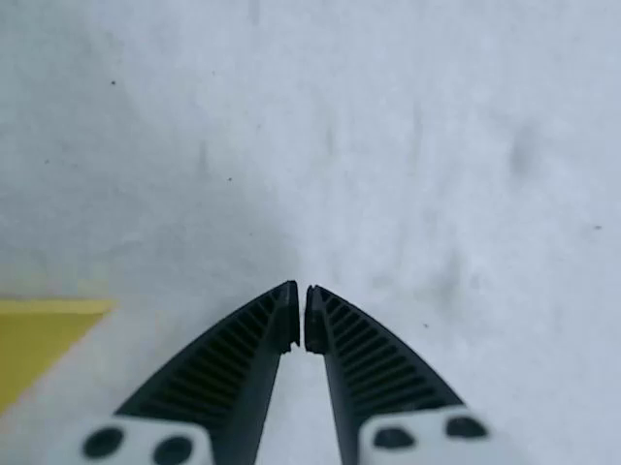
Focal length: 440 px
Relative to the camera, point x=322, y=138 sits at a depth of five inches.
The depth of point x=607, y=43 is five inches.
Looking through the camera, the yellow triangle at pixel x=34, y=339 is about five inches away.
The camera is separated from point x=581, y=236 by six inches.
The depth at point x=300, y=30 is five inches.
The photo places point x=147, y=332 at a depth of five inches.
